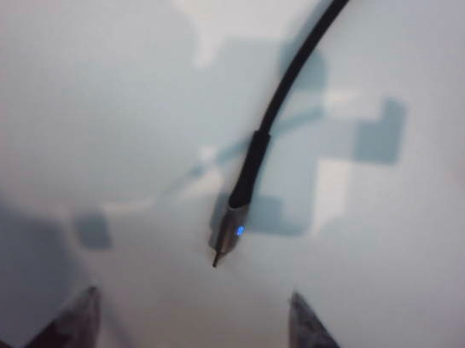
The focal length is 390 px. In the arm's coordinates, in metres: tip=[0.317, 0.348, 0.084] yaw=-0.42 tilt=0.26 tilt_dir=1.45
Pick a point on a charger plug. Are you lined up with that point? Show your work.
Charger plug: pixel (229, 233)
Where the gripper would land: (217, 208)
Offset right in the picture ≈ 0.005 m
Offset up in the picture ≈ -0.007 m
Picture right, in the arm's axes = (cos(yaw), sin(yaw)) = (cos(-0.42), sin(-0.42)) = (0.913, -0.408)
Picture up, in the arm's axes = (-sin(yaw), cos(yaw)) = (0.408, 0.913)
Move = offset right * picture right + offset up * picture up = 0.005 * (0.913, -0.408) + (-0.007) * (0.408, 0.913) = (0.002, -0.008) m
Goal = tip + move = (0.317, 0.348) + (0.002, -0.008) = (0.319, 0.340) m
Length of the move = sqrt(0.002^2 + (-0.008)^2) = 0.008 m
Lined up (within 0.02 m)? 0.008 < 0.02, so yes
